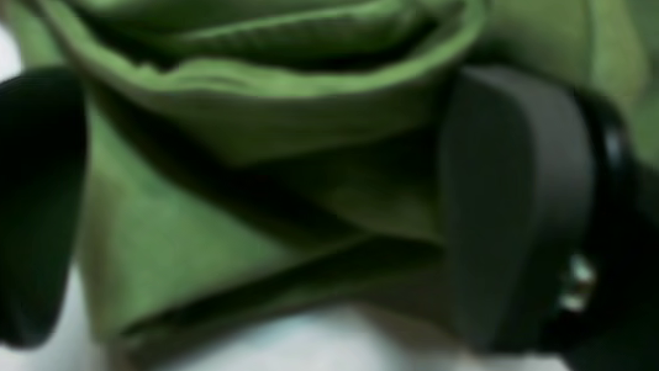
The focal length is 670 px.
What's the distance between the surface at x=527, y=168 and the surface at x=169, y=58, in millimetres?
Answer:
About 68 mm.
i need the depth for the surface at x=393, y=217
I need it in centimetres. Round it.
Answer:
About 14 cm.
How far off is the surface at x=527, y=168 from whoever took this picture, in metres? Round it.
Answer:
The camera is 0.08 m from the surface at x=527, y=168.
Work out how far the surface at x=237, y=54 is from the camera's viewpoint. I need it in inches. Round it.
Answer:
Approximately 5 in.
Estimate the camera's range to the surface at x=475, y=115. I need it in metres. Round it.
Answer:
Approximately 0.09 m.
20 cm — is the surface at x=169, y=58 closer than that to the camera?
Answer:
yes
